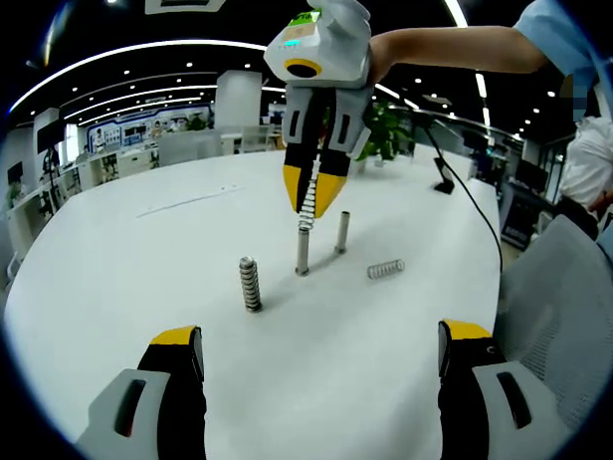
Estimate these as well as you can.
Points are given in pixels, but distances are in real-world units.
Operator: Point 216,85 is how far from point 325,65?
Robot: 7.00 m
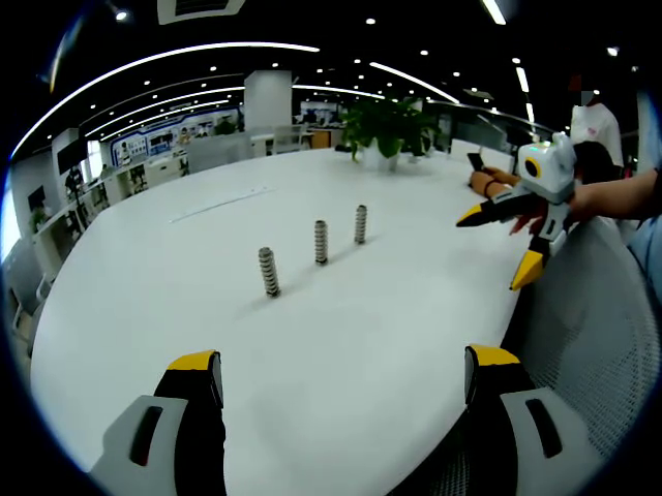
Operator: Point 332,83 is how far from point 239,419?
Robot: 7.28 m
